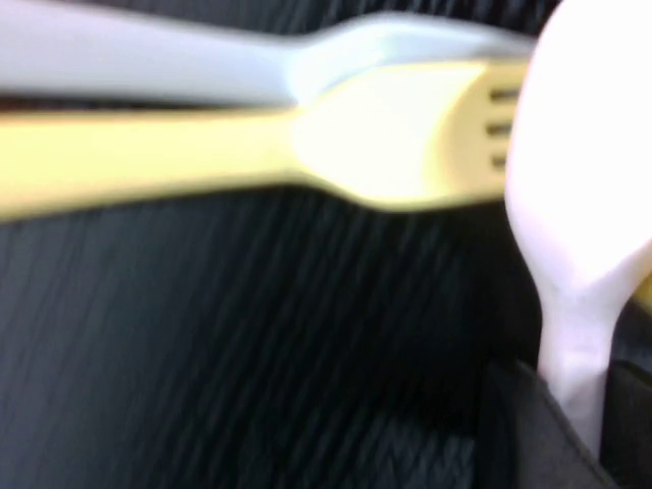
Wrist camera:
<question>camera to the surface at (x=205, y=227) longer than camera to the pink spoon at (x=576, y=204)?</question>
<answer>Yes.</answer>
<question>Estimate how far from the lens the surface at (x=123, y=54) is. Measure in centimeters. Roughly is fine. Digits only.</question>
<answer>12</answer>
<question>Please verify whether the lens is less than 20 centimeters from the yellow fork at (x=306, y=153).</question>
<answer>Yes.</answer>
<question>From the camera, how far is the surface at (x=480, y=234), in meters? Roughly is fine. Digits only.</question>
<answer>0.13</answer>
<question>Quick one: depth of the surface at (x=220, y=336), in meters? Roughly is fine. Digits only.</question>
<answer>0.13</answer>
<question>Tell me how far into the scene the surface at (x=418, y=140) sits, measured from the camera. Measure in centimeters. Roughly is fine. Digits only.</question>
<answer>11</answer>
